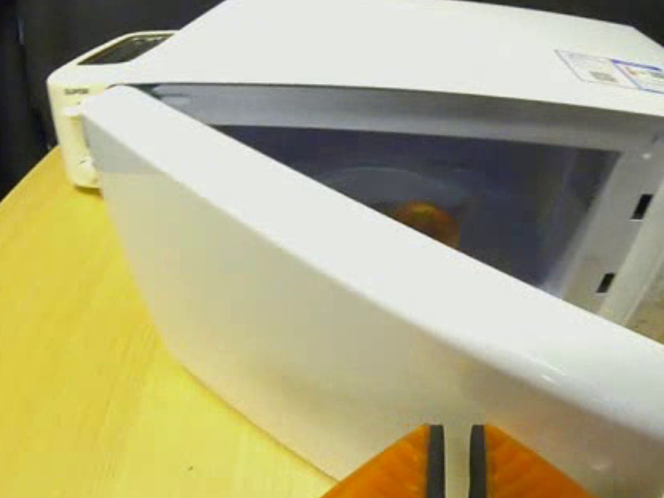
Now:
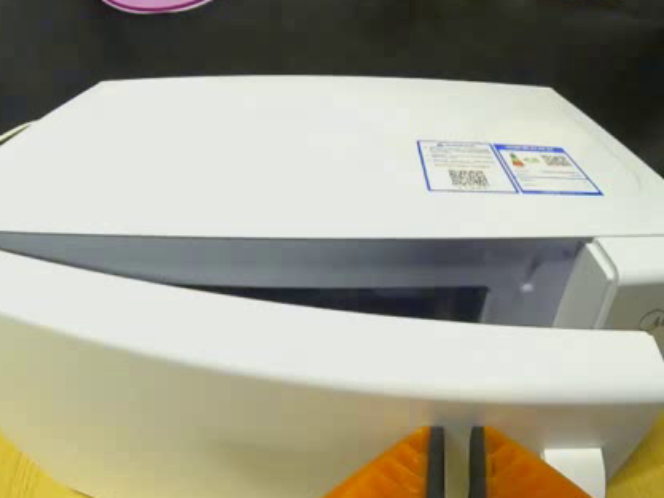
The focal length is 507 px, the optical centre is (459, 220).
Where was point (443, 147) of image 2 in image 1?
[574, 55]
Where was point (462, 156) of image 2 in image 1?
[591, 63]
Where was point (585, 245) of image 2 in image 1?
out of view
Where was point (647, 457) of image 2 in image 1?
out of view
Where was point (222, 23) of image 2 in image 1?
out of view
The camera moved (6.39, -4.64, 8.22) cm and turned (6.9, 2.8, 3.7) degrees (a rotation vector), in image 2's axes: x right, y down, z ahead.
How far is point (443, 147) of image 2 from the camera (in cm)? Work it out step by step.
Match in image 1: (574, 55)
Lens distortion: too large to triangulate
Depth ~ 24.9 cm
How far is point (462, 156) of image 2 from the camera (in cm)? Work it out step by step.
Match in image 1: (591, 63)
Lens distortion: too large to triangulate
Depth ~ 24.1 cm
